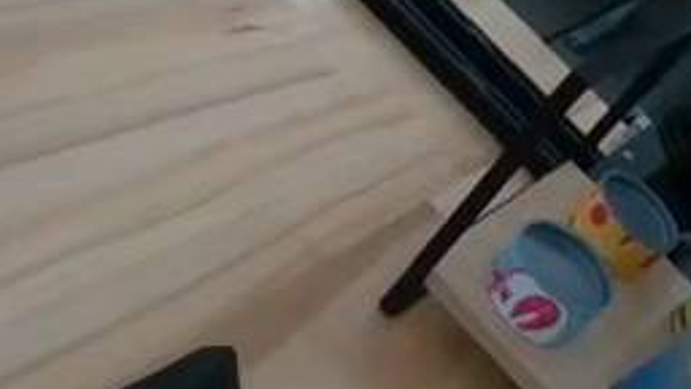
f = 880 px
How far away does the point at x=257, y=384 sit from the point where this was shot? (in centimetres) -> 41.6 cm
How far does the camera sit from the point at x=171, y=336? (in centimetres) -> 41.4 cm
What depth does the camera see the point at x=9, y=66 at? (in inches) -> 18.9 in
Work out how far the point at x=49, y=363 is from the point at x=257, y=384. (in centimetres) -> 9.1 cm
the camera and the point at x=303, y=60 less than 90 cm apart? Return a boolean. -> True
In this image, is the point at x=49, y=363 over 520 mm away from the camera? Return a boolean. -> False
